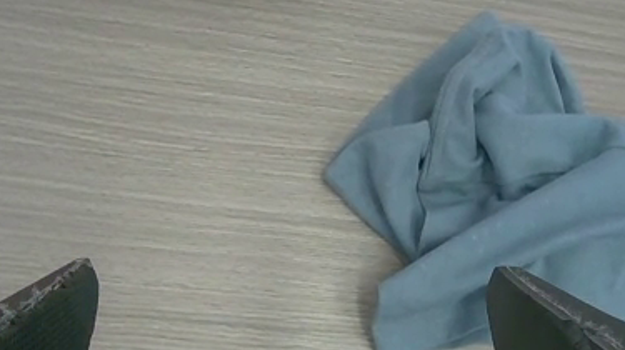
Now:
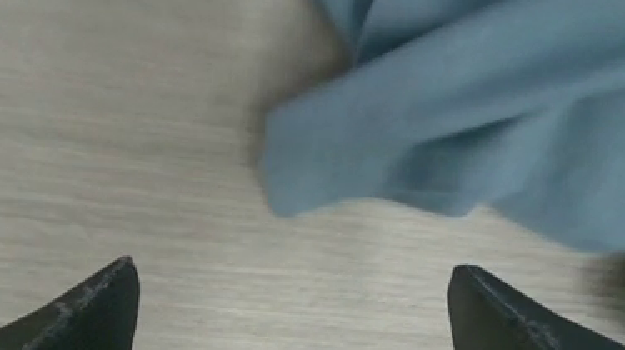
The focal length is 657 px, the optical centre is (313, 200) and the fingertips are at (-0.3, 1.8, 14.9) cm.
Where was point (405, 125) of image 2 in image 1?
[456, 283]
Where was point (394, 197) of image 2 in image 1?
[453, 344]
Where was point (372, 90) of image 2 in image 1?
[434, 266]
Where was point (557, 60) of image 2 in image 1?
[527, 239]
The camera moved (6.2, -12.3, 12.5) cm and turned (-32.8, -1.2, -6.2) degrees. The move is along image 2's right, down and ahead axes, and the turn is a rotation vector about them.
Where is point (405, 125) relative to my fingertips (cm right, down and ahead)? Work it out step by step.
Same point in image 1: (456, 283)
Lens distortion: small
Corrected for the turn = (456, 283) rotated by (32.8, 1.2, 6.2) degrees = (496, -96)
Disparity in y = -96 - 125 = -221 px
Pixels from centre = -96 - 200 = -296 px
Depth = (focal length * move down - pixels from centre * move ahead) / disparity = (657 * (-12.3) - (-296) * 12.5) / (-221) = (-8081.1 - (-3700)) / (-221) = -4381.1 / (-221) = 19.8 cm
Right of the camera = (x - centre x) * depth / focal length = (405 - 313) * 19.8 / 657 = 2.8 cm
Down from the camera = (y - centre y) * depth / focal length = (125 - 200) * 19.8 / 657 = -2.3 cm
Offset = (right, down, depth) - fingertips = (2.8, -2.3, 19.8) - (-0.3, 1.8, 14.9) = (3.1, -4.1, 4.9) cm
Would the fingertips close on that exact spot? no
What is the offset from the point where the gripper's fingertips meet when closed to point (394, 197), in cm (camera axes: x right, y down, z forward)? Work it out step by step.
Same point in image 1: (453, 344)
Lens distortion: small
Corrected for the turn = (453, 344) rotated by (32.8, 1.2, 6.2) degrees = (477, -28)
Disparity in y = -28 - 197 = -225 px
Pixels from centre = -28 - 200 = -228 px
Depth = (focal length * move down - pixels from centre * move ahead) / disparity = (657 * (-12.3) - (-228) * 12.5) / (-225) = (-8081.1 - (-2850)) / (-225) = -5231.1 / (-225) = 23.2 cm
Right of the camera = (x - centre x) * depth / focal length = (394 - 313) * 23.2 / 657 = 2.9 cm
Down from the camera = (y - centre y) * depth / focal length = (197 - 200) * 23.2 / 657 = -0.1 cm
Offset = (right, down, depth) - fingertips = (2.9, -0.1, 23.2) - (-0.3, 1.8, 14.9) = (3.2, -1.9, 8.3) cm
Would the fingertips close on that exact spot? no
